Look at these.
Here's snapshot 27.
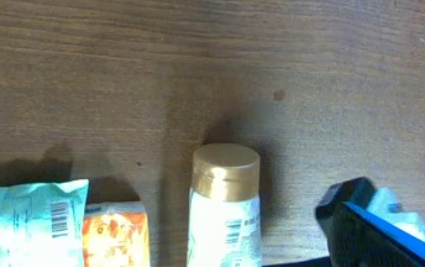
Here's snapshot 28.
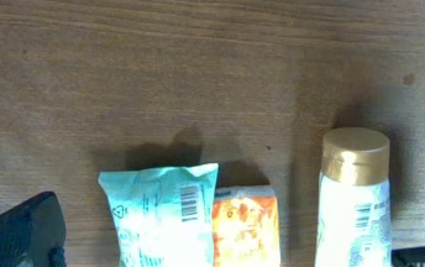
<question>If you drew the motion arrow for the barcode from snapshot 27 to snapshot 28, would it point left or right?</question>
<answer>right</answer>
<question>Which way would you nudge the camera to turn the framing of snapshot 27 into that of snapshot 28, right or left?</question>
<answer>left</answer>
